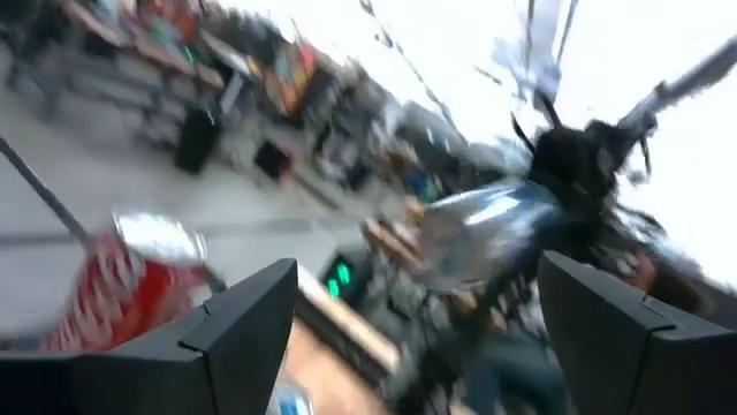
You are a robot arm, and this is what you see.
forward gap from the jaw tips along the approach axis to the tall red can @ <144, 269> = 91 millimetres
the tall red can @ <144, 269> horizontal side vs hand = left
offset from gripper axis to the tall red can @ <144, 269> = left: 140 millimetres; down: 48 millimetres
